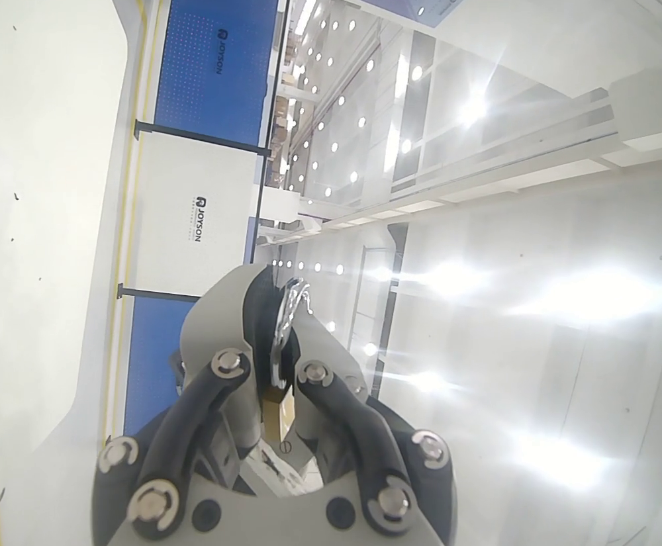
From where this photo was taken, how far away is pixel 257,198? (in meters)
Relative to the camera, pixel 257,198 sits at a depth of 2.960 meters.
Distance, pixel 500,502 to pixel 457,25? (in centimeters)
The direct distance between pixel 500,502 and pixel 457,25 works out to 713.3 centimeters.
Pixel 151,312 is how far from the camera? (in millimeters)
The depth of pixel 151,312 is 2743 millimeters.
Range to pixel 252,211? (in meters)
In this image, the depth of pixel 252,211 is roughly 2.945 meters.
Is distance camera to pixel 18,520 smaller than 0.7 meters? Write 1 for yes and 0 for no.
0
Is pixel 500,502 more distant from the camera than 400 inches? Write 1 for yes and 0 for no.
0
